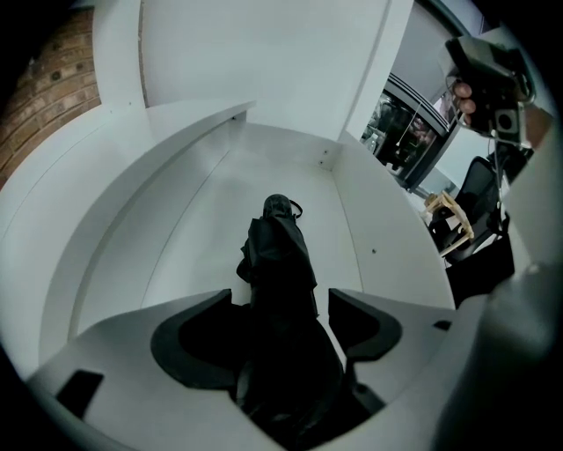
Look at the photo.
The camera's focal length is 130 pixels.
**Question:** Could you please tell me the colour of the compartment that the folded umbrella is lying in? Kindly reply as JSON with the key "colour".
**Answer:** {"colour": "white"}

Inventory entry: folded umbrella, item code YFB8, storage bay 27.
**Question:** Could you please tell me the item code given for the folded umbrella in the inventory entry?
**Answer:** The item code for the folded umbrella is YFB8.

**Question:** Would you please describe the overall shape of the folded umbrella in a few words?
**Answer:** Long and narrow

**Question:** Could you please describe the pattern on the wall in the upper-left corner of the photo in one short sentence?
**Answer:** The wall has a pattern of brickwork.

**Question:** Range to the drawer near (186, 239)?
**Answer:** About 0.156 m

